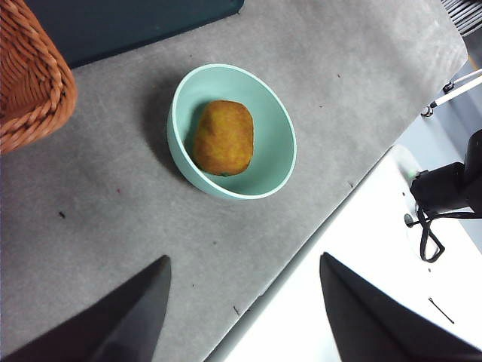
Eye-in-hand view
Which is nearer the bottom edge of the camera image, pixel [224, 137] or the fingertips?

The fingertips are closer to the bottom edge than pixel [224, 137].

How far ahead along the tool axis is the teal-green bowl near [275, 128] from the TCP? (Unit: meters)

Approximately 0.226 meters.

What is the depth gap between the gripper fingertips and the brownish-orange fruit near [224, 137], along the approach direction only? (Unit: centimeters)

About 18.0 centimeters along the axis.

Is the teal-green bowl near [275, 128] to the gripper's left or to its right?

That's right.

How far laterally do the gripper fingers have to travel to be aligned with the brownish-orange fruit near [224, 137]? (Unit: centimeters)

Around 2.0 centimeters left.

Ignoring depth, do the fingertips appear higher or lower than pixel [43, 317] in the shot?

In the shot, the fingertips appear higher than pixel [43, 317].

